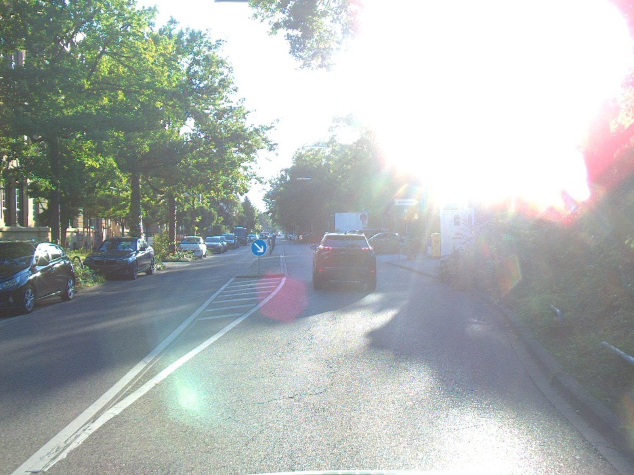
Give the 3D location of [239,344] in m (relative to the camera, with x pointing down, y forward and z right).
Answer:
(1.42, 9.01, -1.08)

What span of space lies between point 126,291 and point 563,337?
1330 centimetres

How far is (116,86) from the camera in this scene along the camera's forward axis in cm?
2149

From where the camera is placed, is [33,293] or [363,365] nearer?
[363,365]

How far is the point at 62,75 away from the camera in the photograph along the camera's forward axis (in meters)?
16.7

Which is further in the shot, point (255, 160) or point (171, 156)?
point (255, 160)

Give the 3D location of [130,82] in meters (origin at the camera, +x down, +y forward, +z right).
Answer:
(-4.76, 20.75, -5.99)

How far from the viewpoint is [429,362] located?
7874 mm

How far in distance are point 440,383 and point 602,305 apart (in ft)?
15.0

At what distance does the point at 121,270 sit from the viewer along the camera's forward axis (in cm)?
2324

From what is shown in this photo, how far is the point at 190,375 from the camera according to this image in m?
7.06

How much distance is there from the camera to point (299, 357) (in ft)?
26.7

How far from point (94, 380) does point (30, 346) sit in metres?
2.95

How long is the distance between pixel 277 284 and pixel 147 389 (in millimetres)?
12877

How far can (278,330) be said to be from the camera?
33.7 feet

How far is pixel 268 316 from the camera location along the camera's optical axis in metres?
12.0

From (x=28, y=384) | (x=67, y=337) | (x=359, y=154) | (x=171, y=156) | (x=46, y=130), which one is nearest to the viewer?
(x=28, y=384)

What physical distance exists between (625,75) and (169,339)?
11188 mm

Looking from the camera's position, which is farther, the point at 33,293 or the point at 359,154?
the point at 359,154

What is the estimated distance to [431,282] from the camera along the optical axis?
2083 centimetres

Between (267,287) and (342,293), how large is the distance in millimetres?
2488

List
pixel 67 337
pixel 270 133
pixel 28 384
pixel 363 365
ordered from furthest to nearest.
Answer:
1. pixel 270 133
2. pixel 67 337
3. pixel 363 365
4. pixel 28 384

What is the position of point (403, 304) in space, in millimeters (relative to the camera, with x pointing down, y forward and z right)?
(1404, 13877, 1880)
